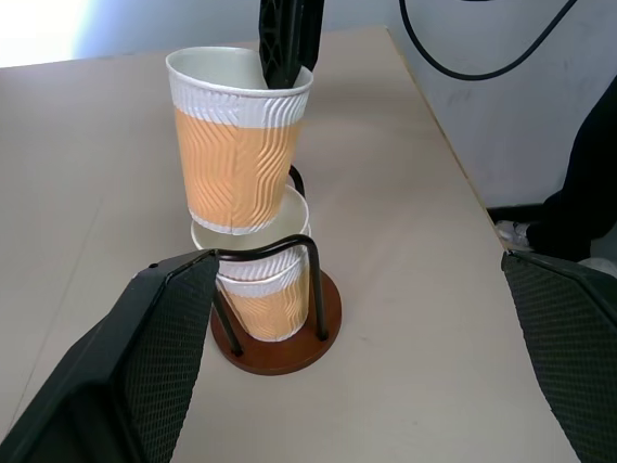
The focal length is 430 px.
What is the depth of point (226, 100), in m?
0.19
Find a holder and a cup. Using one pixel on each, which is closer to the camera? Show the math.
Holder: at (254, 356), depth ≈ 30.2 cm
Cup: at (238, 126), depth ≈ 19.6 cm
Comparison: 19.6 < 30.2
Closer to the camera: cup
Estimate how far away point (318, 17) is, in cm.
21.7
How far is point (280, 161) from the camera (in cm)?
22.0
